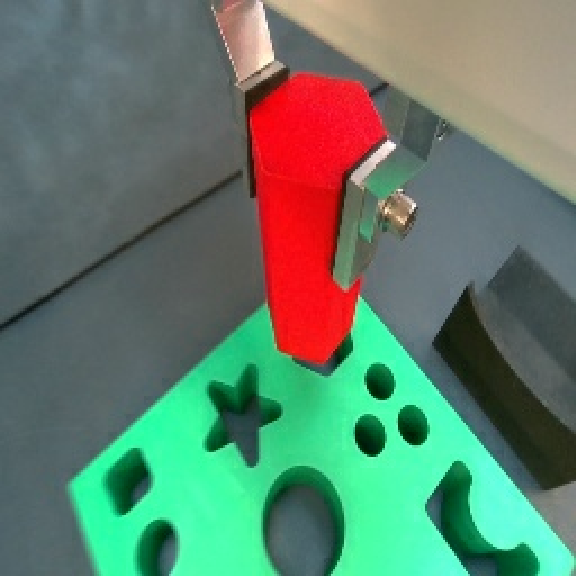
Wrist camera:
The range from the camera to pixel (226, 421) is 29 cm.
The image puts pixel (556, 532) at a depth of 26 cm.
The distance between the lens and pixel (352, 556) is 21 cm.
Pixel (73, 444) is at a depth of 29 cm.
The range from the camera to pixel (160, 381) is 31 cm.
